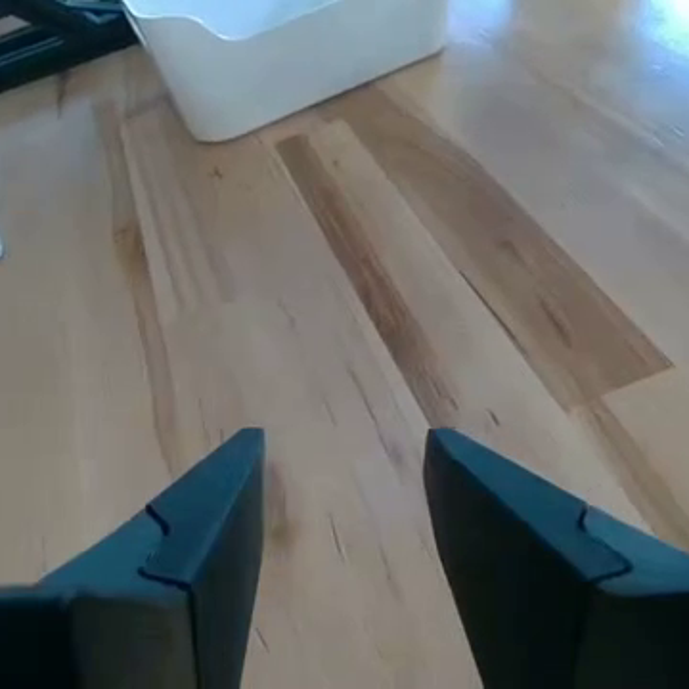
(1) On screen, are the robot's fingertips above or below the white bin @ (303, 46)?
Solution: In the picture, the robot's fingertips are below the white bin @ (303, 46).
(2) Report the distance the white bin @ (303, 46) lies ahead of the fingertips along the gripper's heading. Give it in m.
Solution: 0.298 m more.
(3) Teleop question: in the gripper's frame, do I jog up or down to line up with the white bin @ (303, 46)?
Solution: It's up in the gripper's frame.
